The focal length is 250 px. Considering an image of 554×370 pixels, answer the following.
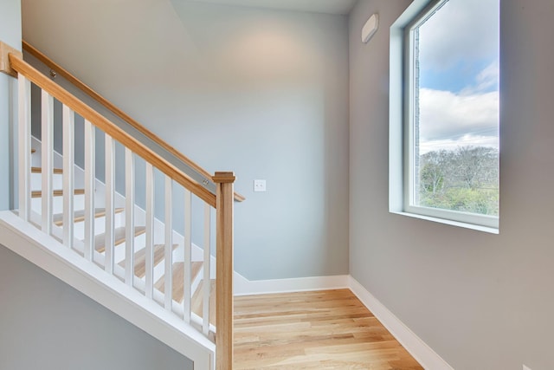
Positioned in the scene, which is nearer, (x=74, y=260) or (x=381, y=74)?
(x=74, y=260)

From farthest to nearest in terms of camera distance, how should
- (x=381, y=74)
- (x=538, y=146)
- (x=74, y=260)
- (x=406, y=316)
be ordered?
1. (x=381, y=74)
2. (x=406, y=316)
3. (x=74, y=260)
4. (x=538, y=146)

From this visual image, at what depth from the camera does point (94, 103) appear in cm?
225

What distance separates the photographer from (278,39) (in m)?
2.44

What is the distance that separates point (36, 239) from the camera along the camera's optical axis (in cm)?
121

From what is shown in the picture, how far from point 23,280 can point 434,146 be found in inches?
96.1

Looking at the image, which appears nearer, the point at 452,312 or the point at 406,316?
the point at 452,312

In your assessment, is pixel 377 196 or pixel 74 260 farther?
pixel 377 196

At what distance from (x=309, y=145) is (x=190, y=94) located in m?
1.26

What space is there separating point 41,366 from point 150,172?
3.68 ft

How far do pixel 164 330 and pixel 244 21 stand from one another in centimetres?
260

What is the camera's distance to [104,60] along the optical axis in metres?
2.27

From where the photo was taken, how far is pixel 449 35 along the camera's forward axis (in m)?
1.47

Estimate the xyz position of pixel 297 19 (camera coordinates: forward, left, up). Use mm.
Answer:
(2451, -203, 1647)

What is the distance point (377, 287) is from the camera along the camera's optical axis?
6.65ft

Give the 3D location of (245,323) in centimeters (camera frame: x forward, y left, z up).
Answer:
(192, 25, -108)

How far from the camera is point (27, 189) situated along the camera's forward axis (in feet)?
4.14

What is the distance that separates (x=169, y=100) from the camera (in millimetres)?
2346

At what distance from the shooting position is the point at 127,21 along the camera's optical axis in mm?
2287

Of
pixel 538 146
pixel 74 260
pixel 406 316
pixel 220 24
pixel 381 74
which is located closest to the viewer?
pixel 538 146

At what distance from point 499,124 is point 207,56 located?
231 cm

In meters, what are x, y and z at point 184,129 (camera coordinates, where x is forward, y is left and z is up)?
(2.36, 0.88, 0.53)

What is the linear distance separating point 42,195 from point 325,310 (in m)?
2.08
